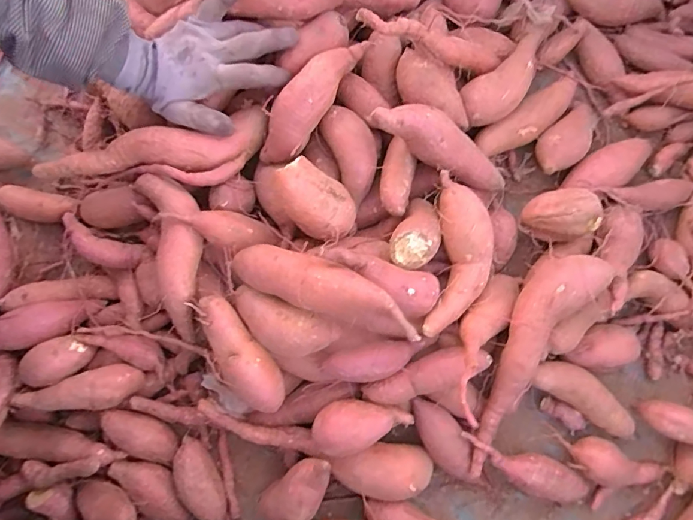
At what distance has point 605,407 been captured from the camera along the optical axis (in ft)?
1.437

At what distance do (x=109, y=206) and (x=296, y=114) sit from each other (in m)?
0.222

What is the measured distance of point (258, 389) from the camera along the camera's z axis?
0.388 metres

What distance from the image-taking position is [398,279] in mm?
398

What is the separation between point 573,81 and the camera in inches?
19.48

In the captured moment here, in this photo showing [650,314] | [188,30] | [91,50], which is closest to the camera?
[91,50]

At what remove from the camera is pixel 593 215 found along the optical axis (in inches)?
16.86

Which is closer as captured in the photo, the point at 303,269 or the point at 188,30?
the point at 303,269

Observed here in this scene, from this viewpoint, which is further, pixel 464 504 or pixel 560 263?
pixel 464 504

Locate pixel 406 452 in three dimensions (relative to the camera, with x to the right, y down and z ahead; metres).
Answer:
(0.058, 0.185, 0.430)

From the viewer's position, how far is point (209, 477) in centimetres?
43.7

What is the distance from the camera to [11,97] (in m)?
0.533

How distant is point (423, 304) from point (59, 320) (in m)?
0.359

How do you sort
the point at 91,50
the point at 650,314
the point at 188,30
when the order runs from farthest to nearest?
the point at 650,314, the point at 188,30, the point at 91,50

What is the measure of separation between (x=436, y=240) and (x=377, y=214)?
0.082 meters

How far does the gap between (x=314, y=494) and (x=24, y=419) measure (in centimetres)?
30.6

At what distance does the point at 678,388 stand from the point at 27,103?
0.819m

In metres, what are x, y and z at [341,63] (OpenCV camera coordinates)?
(-0.005, -0.192, 0.420)

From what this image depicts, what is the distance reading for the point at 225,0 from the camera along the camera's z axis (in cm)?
40.4

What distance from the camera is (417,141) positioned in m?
0.410

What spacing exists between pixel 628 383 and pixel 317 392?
0.334 metres

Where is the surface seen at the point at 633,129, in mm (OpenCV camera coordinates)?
(335, -153, 507)

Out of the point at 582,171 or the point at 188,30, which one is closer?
the point at 188,30
